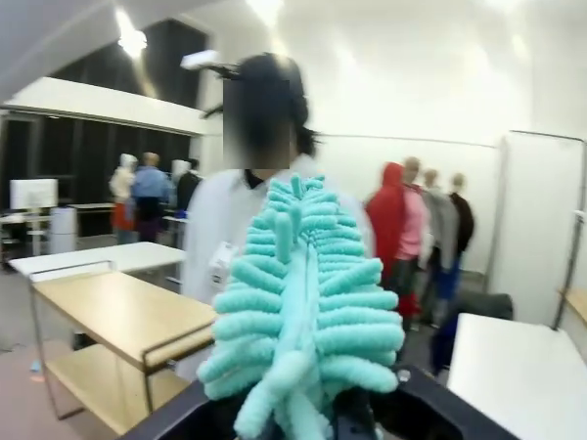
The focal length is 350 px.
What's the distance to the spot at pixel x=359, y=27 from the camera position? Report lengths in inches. 215.8 in, roughly.
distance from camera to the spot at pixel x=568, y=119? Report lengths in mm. Roughly 4420 mm.
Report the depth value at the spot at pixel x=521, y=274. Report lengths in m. The depth is 3.042 m.
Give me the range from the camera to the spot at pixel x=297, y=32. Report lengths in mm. Roughly 5910 mm.
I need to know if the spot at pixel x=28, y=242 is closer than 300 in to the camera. yep
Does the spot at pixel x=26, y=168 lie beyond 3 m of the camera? yep
